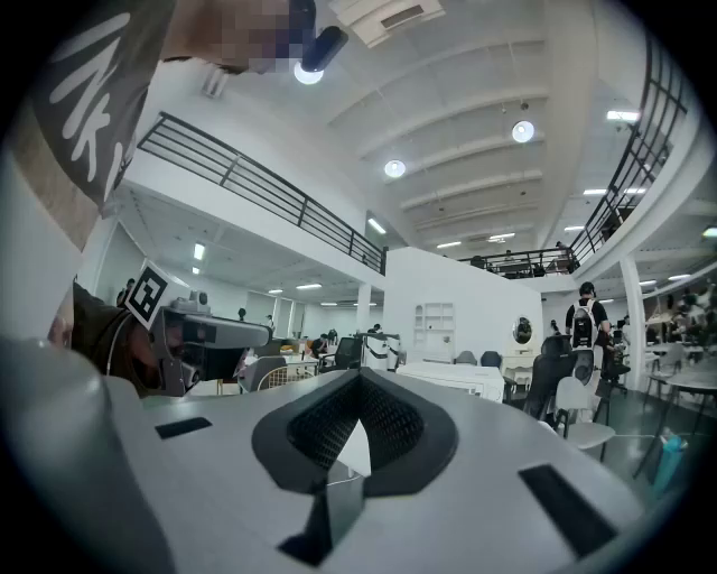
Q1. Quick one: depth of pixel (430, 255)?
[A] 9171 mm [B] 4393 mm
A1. [B]

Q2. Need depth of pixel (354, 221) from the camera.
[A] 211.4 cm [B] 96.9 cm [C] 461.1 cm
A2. [C]

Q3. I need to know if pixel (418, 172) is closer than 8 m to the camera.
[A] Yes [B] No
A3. [A]

